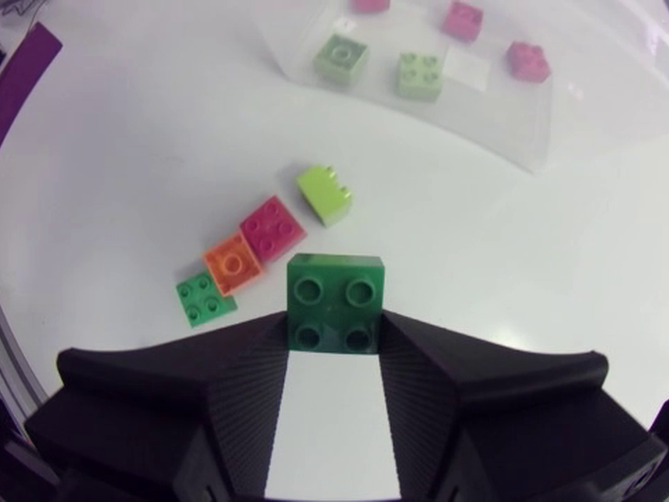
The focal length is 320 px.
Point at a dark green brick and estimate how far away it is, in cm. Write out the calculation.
Location: (337, 301)
Endpoints: (287, 303), (382, 303)
Size in the image = 382 - 287 = 95 px
Actual size: about 2.9 cm
Depth = focal length * actual size / size in the image = 320 * 2.9 / 95 = 9.8 cm
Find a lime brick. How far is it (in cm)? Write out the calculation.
Location: (324, 194)
Endpoints: (308, 205), (339, 182)
Size in the image = sqrt((339 - 308)^2 + (205 - 182)^2) = 39 px
Actual size: about 2.3 cm
Depth = focal length * actual size / size in the image = 320 * 2.3 / 39 = 18.9 cm
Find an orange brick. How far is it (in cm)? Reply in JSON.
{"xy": [232, 261], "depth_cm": 19.7}
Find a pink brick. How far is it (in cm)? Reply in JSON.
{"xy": [272, 227], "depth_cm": 19.7}
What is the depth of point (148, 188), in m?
0.226
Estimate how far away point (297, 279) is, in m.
0.095
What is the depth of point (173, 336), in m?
0.210
